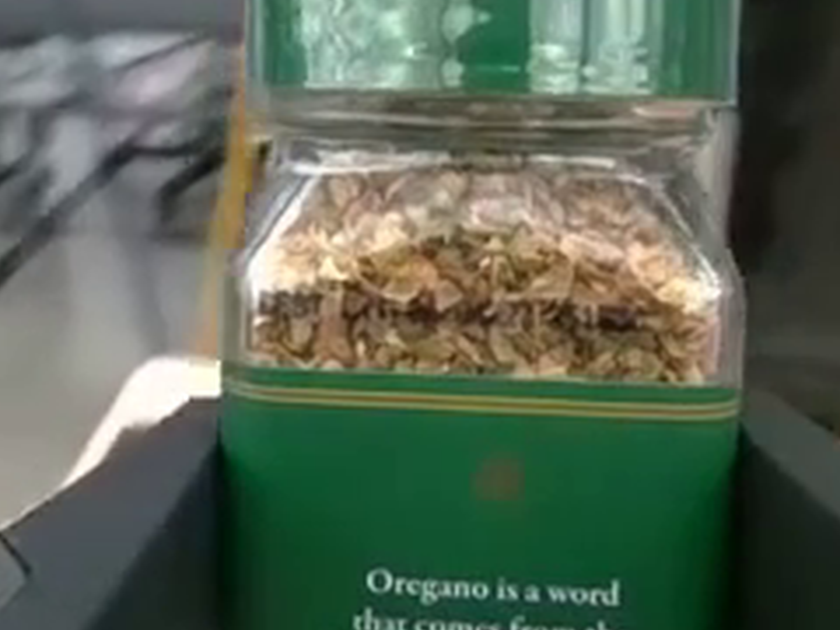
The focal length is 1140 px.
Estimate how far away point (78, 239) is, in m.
2.828
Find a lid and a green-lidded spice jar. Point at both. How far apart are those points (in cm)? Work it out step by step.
Lid: pixel (446, 8), depth ≈ 8.5 cm
Green-lidded spice jar: pixel (484, 320), depth ≈ 8.7 cm
Difference across the image ≈ 2.3 cm
Depth difference = 8.7 − 8.5 = 0.2 cm
Total distance = √(difference across the image² + depth difference²) = √(2.3² + 0.2²) = 2.3 cm
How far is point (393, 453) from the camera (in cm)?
8.7
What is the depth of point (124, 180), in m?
3.219
